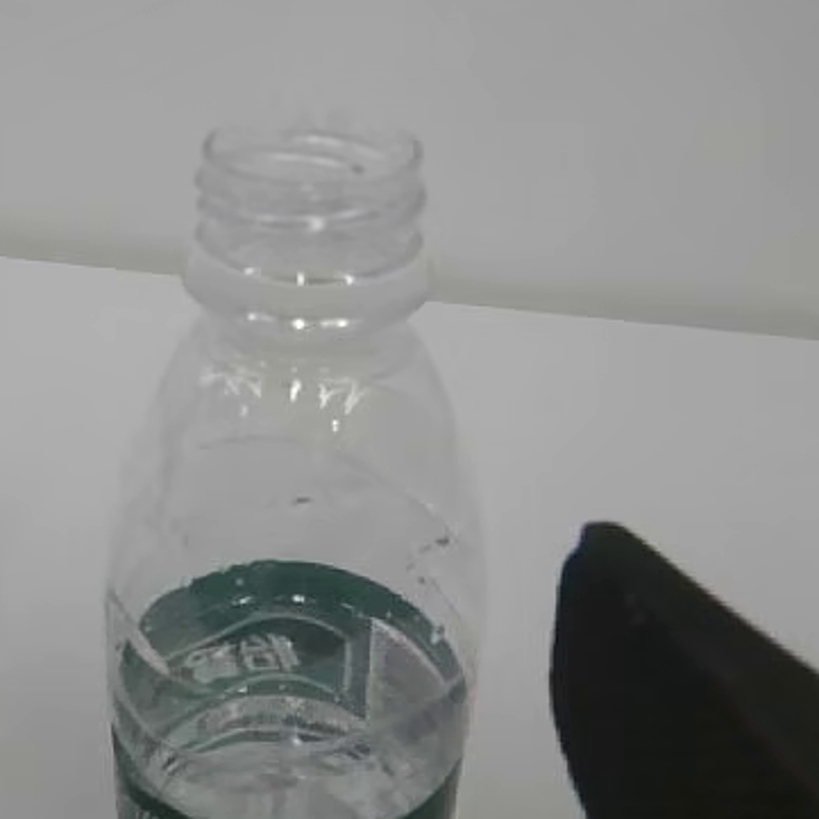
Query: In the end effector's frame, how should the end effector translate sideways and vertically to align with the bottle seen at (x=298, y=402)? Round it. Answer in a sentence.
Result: Move the gripper 0.02 m right and 0.11 m down.
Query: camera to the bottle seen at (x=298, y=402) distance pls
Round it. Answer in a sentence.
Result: I'd say 0.39 m.
